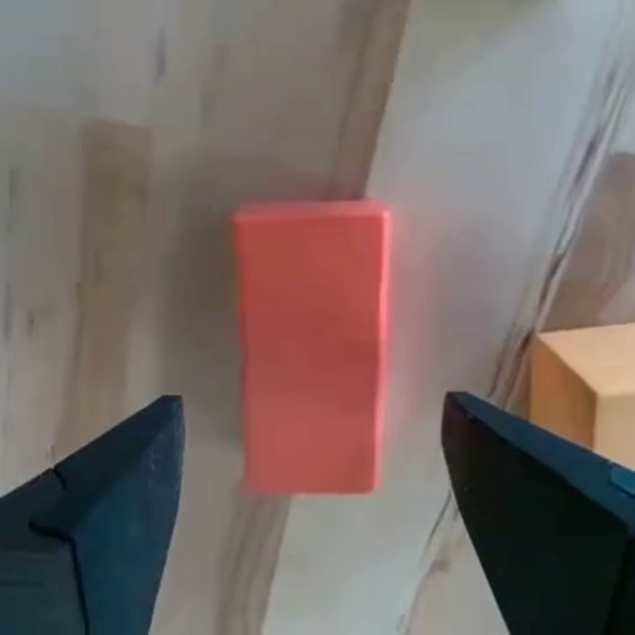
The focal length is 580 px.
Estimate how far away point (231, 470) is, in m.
0.14
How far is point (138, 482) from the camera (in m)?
0.08
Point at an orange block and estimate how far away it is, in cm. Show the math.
Pixel: (311, 246)
Opposite edges: (242, 347), (385, 347)
Span in the image = 385 − 242 = 143 px
Physical span ≈ 2.8 cm
Depth = focal length × physical span ÷ span in the image = 580 × 2.8 ÷ 143 = 11.4 cm
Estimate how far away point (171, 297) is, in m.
0.13
